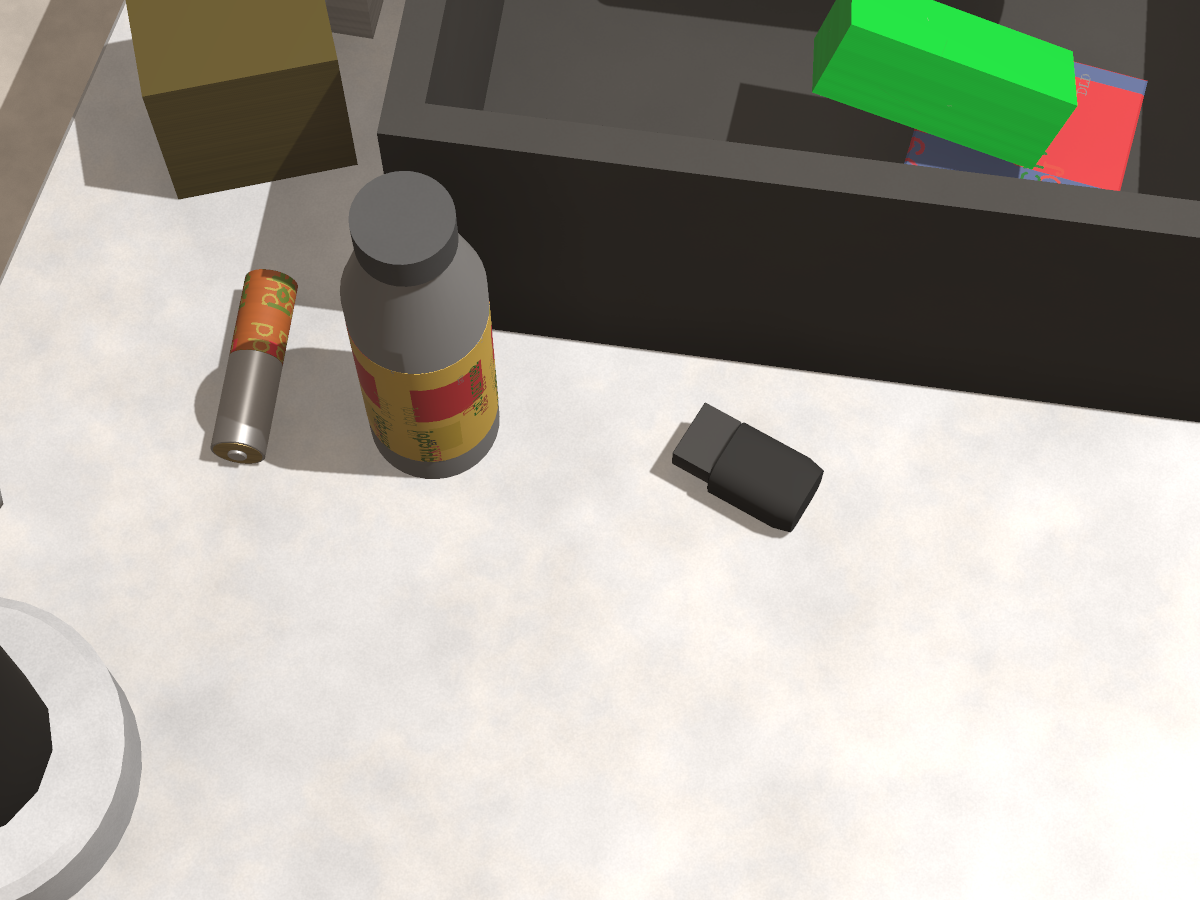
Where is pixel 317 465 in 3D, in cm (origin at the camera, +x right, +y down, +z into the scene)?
(-9.5, 0.5, 70.5)

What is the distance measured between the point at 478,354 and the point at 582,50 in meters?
0.177

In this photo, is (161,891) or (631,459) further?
(631,459)

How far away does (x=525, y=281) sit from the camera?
689 mm

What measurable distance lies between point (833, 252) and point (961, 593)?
0.413 feet

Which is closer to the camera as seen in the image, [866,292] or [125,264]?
[866,292]

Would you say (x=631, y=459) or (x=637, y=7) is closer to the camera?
(x=631, y=459)

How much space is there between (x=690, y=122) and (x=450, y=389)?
0.169m

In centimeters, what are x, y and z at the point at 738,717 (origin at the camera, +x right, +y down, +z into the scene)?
(4.4, 8.6, 67.1)

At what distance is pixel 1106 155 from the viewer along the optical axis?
2.361 feet

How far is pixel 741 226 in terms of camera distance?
2.088ft

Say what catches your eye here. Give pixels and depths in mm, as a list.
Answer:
- plug [748, 468]: 683 mm
- battery [254, 367]: 699 mm

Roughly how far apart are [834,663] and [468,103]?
0.741 ft

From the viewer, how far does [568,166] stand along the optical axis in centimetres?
61.9

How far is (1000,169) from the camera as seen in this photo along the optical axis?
28.24 inches

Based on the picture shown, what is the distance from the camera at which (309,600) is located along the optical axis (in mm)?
686

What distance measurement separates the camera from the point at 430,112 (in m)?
0.620

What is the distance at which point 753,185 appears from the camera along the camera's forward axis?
613mm
